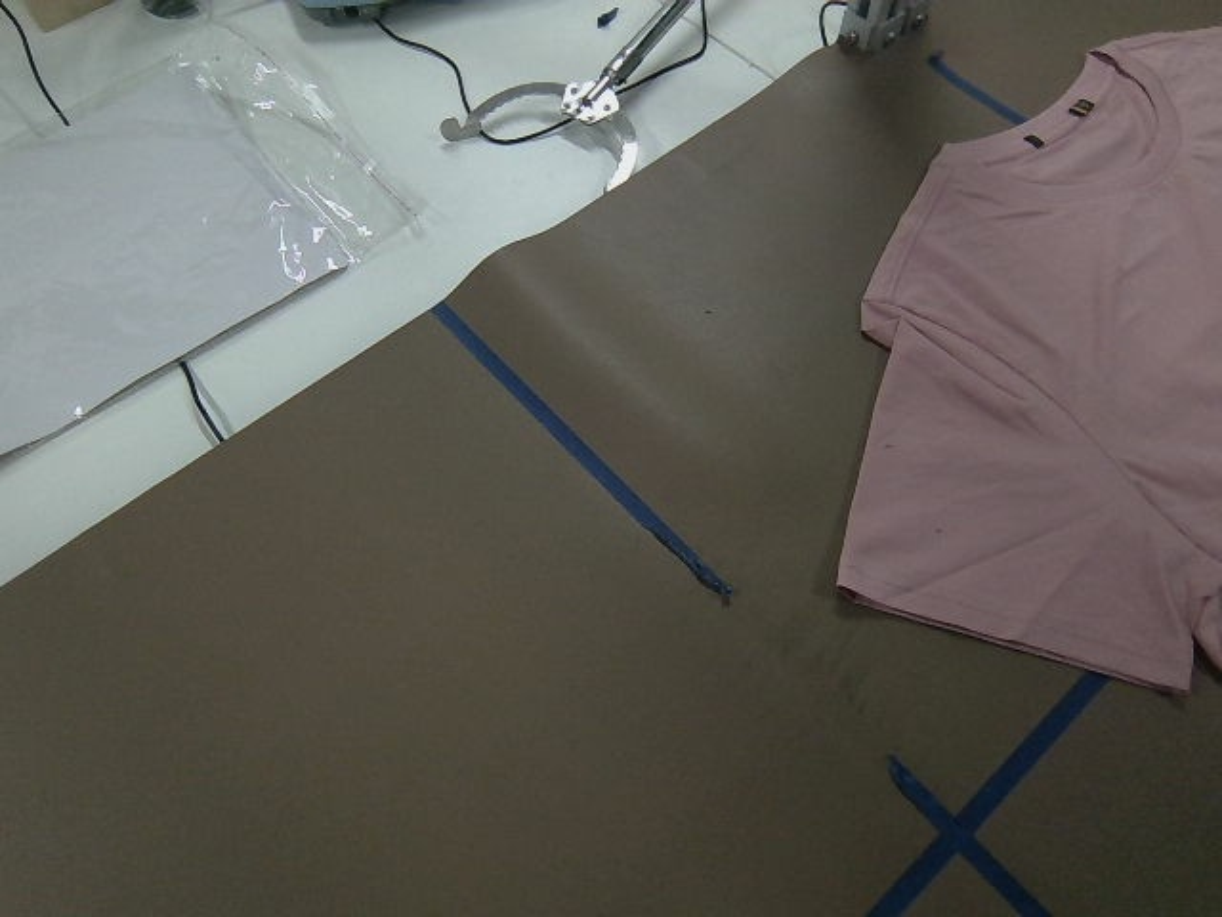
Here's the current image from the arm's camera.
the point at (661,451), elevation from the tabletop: 0 mm
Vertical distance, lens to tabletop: 432 mm
